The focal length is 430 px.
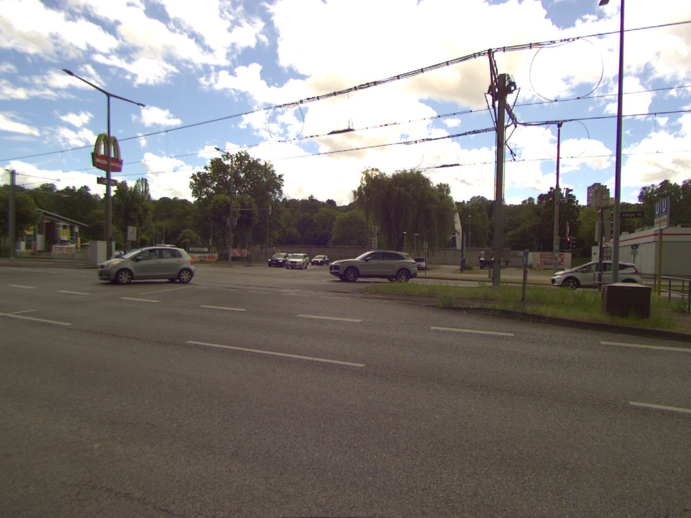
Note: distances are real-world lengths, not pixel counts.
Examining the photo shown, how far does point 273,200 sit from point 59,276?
5252 centimetres

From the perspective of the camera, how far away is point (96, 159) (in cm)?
5079

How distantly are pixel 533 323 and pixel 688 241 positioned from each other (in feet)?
132

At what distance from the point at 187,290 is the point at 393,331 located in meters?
8.56

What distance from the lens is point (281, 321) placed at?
8588 mm

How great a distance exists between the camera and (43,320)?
798 centimetres

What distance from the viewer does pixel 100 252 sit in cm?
2988

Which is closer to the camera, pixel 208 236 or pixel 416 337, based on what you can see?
pixel 416 337

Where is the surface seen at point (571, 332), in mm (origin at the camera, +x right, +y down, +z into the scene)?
(4201, 1320, 8127)

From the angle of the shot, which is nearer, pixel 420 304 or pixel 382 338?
pixel 382 338

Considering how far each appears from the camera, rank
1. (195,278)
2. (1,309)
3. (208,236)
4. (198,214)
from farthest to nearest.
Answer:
1. (198,214)
2. (208,236)
3. (195,278)
4. (1,309)

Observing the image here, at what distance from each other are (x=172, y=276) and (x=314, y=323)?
1139cm

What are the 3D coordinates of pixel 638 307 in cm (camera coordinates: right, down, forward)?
(599, 96, 898)

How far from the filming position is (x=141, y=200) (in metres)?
52.1

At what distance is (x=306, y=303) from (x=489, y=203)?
884cm

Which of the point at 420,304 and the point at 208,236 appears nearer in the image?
the point at 420,304

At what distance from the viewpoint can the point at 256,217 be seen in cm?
6047

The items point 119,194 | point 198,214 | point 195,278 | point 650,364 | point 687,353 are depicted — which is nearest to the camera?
point 650,364

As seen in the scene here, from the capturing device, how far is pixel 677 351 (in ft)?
22.8

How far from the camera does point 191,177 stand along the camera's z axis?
6407cm

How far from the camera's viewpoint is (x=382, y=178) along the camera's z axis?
199 feet

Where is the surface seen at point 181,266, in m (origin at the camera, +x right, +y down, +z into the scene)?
(-7.01, 0.31, 17.87)

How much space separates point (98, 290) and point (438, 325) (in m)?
10.8
